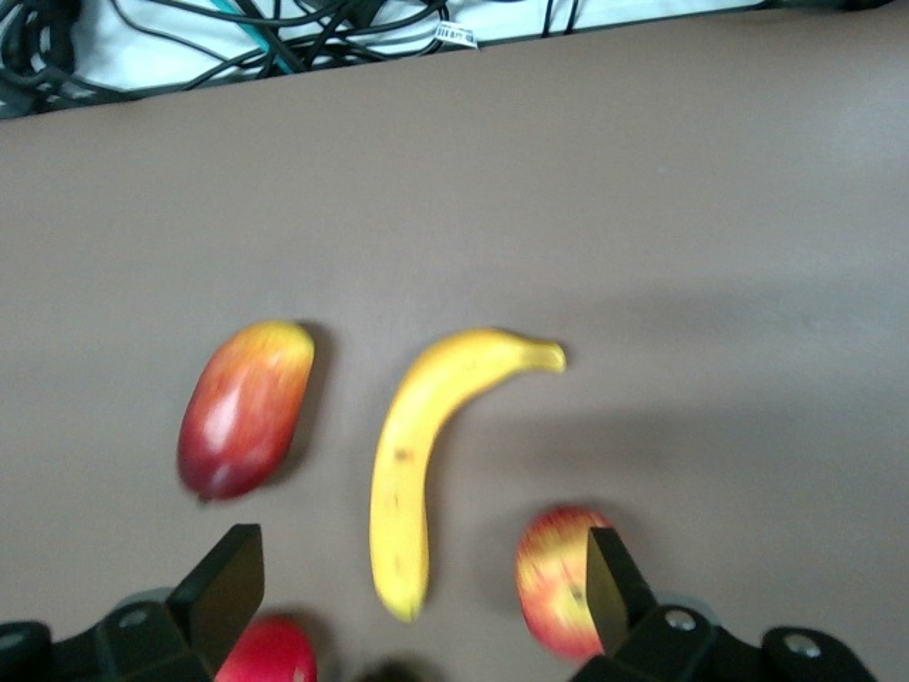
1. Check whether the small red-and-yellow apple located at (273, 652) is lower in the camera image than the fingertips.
yes
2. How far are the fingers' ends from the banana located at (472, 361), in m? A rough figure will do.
0.16
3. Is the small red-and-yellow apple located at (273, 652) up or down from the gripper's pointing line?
down
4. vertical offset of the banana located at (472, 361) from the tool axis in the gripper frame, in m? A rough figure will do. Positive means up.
0.04
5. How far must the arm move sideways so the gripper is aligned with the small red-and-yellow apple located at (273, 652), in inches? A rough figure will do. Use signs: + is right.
-4
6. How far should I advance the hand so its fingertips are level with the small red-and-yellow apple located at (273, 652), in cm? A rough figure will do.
15
